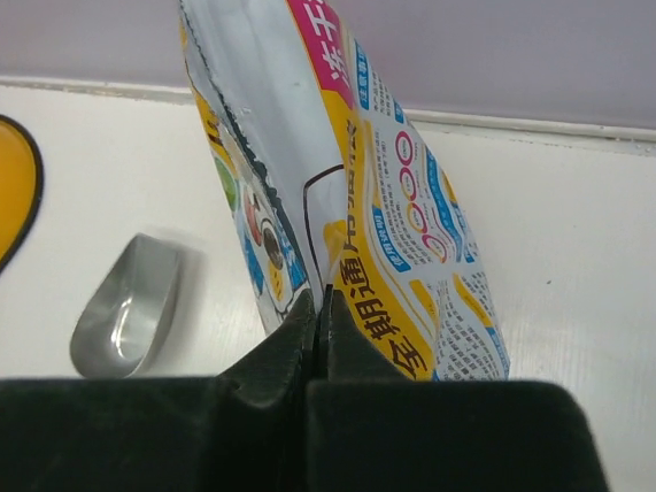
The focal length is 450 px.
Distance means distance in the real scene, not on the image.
How far is pixel (291,115) to pixel (154,85)? Use a full sentence.
=> The distance separating pixel (291,115) and pixel (154,85) is roughly 17.2 inches.
Depth reading at pixel (154,85)? Use a full sentence.
=> The range from the camera to pixel (154,85) is 20.1 inches.
From where the camera is, is pixel (200,179) the more distant one compared to pixel (440,352)? Yes or no?
=> yes
